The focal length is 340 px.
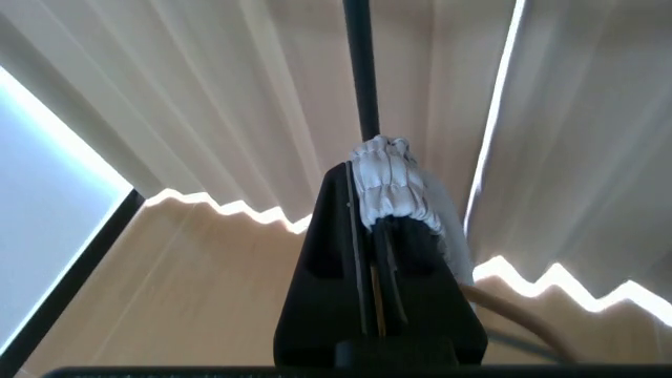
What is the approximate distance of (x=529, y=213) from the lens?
0.661 metres

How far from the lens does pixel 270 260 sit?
4.043 ft

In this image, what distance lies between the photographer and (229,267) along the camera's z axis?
4.119 feet

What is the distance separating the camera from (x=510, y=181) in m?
0.609
